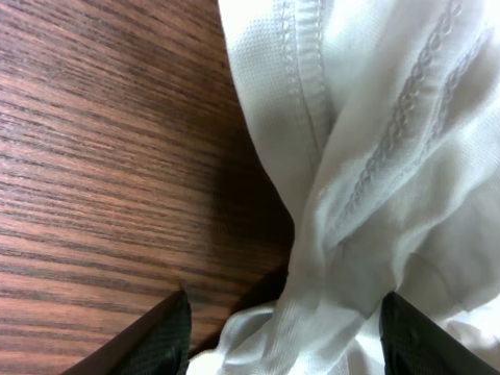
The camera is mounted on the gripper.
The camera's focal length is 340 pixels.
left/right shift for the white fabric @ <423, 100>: right 2.4 centimeters
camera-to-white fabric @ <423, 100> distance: 5.7 centimeters
